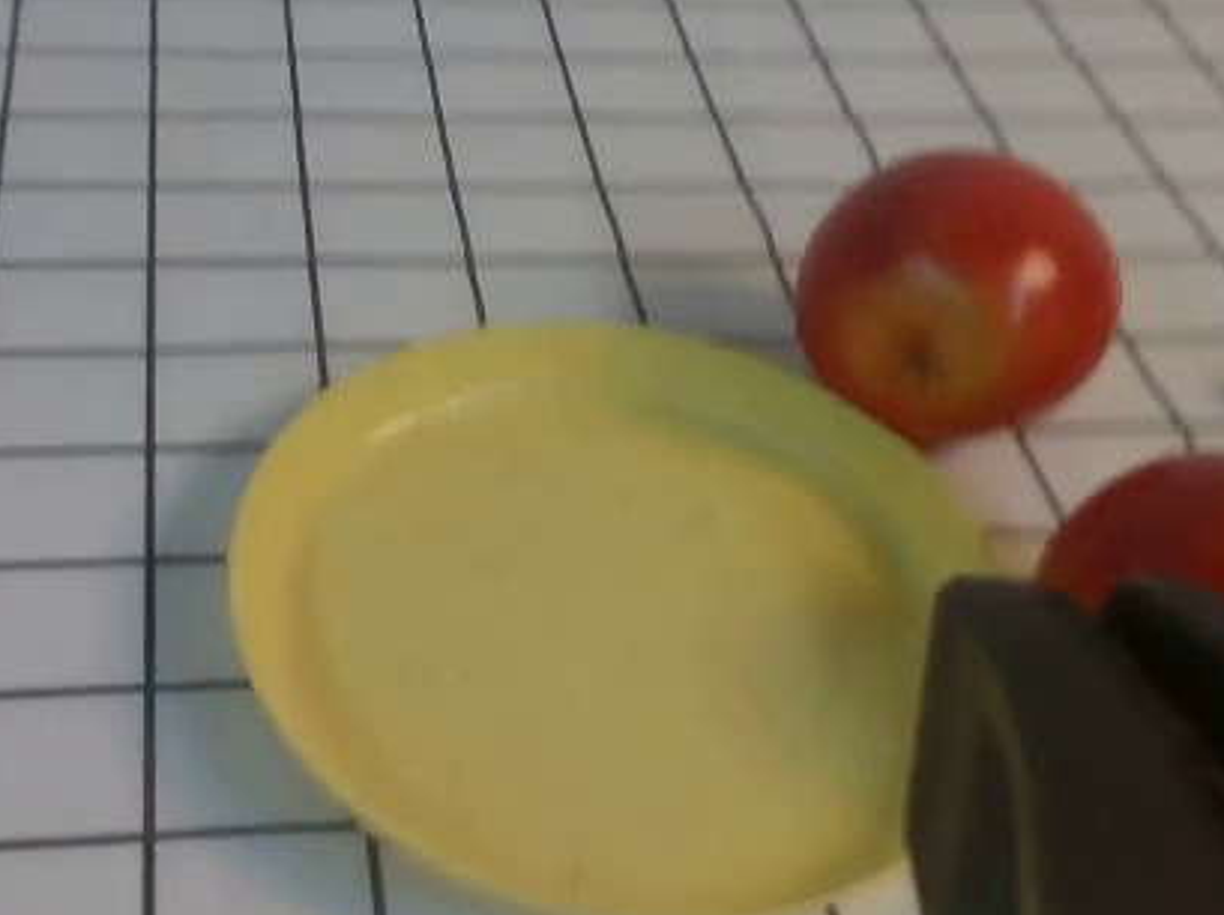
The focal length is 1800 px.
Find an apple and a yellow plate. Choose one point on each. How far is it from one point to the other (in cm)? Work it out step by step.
Apple: at (959, 288), depth ≈ 45.4 cm
Yellow plate: at (582, 587), depth ≈ 45.1 cm
Difference across the image ≈ 12.1 cm
Depth difference = 45.4 - 45.1 = 0.3 cm
Total distance = √(difference across the image² + depth difference²) = √(12.1² + 0.3²) = 12.1 cm
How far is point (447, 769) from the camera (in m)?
0.408
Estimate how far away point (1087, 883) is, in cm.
7.8
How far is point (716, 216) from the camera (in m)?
0.582
